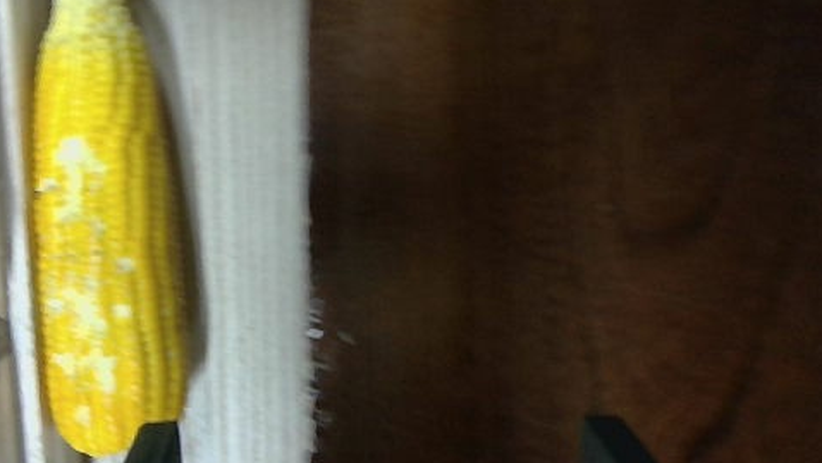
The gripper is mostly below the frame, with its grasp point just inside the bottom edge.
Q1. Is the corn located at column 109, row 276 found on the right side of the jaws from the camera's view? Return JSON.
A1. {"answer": false}

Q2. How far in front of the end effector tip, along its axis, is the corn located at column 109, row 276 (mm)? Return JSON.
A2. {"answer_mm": 114}

